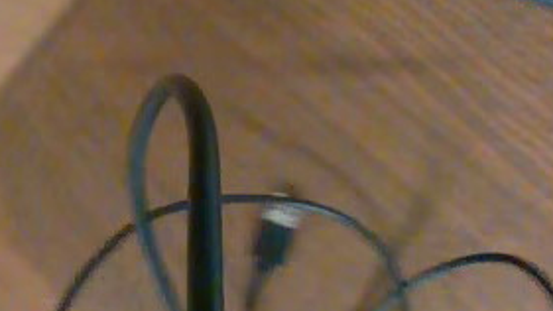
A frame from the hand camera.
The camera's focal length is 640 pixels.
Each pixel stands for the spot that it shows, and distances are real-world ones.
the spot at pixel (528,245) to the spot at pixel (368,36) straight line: 11.1 cm
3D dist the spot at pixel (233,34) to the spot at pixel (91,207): 10.5 cm
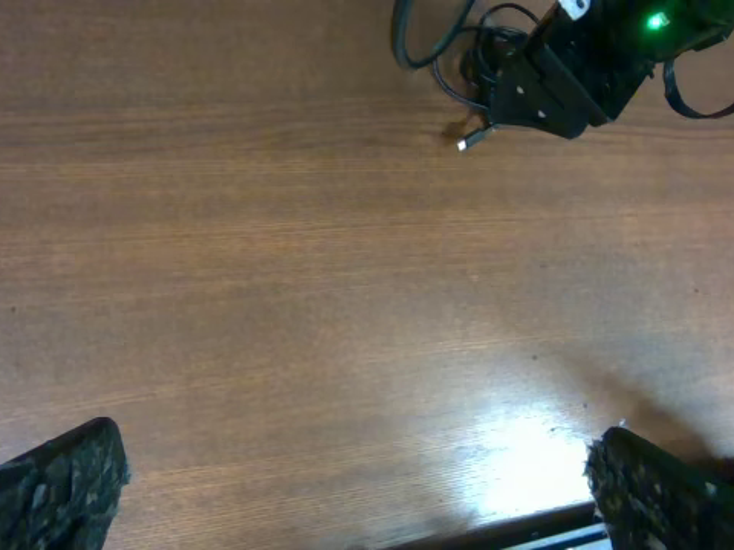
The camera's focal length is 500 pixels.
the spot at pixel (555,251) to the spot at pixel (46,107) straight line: 40.4 cm
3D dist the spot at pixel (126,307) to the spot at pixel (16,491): 29.9 cm
